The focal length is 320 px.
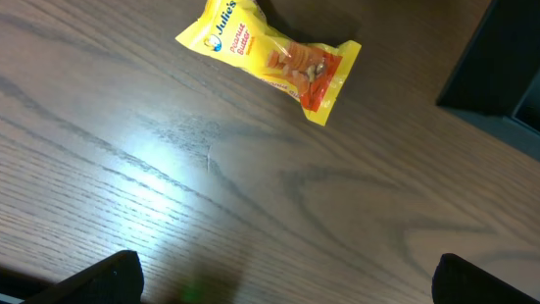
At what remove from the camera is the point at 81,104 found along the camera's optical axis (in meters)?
0.247

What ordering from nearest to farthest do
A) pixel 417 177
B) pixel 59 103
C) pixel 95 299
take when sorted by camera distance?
pixel 95 299 → pixel 59 103 → pixel 417 177

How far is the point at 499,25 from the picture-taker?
0.772 feet

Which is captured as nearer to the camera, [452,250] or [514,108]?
[514,108]

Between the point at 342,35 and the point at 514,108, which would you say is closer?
the point at 514,108

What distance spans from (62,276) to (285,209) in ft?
0.650

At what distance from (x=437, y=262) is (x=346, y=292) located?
95 millimetres

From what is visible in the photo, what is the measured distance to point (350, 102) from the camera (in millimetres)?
262

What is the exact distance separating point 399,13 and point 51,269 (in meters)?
0.356

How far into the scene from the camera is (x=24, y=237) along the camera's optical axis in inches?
10.47

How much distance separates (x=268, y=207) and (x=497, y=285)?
8.46 inches

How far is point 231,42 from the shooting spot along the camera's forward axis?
218 mm

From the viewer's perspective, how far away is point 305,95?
0.770 feet

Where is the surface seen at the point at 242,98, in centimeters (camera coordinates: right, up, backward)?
(-2.1, 4.2, -25.5)

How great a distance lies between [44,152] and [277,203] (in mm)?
188

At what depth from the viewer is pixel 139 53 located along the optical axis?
0.243 meters

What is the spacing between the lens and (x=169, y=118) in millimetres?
254

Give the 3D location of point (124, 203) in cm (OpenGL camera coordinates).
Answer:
(-11.9, -4.2, -26.6)

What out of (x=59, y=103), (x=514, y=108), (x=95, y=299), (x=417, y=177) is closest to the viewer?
(x=95, y=299)

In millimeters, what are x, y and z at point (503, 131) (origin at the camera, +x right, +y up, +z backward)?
(179, 15, -234)

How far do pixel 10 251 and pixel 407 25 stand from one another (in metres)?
0.372

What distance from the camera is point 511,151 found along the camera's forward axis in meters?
0.282

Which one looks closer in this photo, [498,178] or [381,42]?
[381,42]
